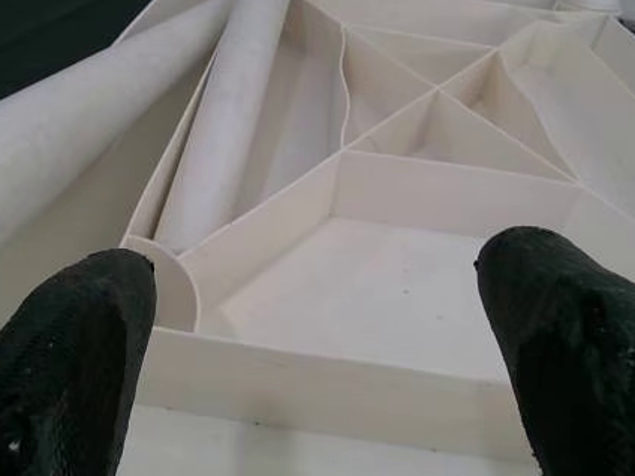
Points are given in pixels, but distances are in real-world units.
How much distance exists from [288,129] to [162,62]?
0.240 ft

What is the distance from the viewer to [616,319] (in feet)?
0.236

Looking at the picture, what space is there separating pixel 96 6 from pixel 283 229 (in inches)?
13.15

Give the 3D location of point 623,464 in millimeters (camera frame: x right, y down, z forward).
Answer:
(32, 24, 69)

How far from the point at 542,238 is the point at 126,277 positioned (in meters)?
0.063

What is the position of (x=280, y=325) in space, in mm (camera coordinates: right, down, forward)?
(-13, 29, 207)

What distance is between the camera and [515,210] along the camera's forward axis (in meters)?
0.268

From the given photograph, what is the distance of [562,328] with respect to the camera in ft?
0.261

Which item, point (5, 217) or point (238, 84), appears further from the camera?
point (238, 84)

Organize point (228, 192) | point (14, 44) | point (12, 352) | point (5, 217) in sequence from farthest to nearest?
1. point (14, 44)
2. point (228, 192)
3. point (5, 217)
4. point (12, 352)

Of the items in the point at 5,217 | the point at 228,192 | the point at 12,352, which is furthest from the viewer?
the point at 228,192

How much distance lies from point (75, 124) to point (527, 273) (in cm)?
16.6

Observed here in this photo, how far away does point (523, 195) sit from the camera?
10.49 inches

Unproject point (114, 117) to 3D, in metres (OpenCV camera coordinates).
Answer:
(-0.079, -0.047, 0.228)

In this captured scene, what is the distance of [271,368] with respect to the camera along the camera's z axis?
6.29 inches

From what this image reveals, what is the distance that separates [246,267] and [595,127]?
0.267 meters

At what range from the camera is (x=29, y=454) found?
0.059 m

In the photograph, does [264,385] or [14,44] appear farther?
[14,44]

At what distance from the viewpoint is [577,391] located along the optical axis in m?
0.075

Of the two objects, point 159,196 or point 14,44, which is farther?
point 14,44

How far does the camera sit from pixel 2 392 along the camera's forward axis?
0.061 m

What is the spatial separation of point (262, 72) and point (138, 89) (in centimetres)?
6.8

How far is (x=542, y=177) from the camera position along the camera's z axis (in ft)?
0.882
